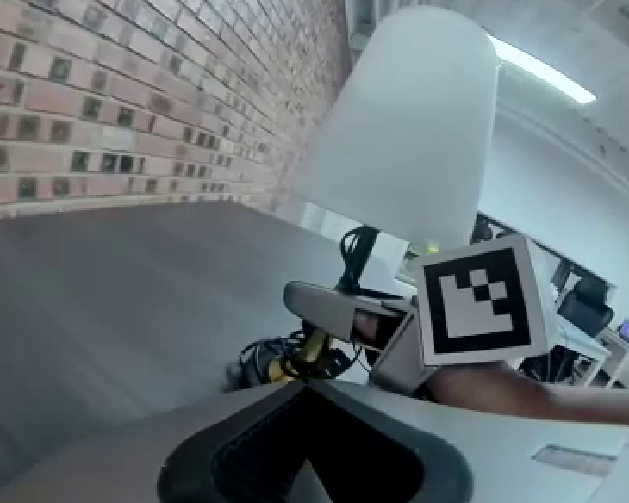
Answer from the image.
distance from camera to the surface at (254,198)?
Estimated at 151.7 centimeters.

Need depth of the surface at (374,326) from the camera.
About 17.3 centimeters.

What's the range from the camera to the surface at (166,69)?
It's 53.4 centimeters away.

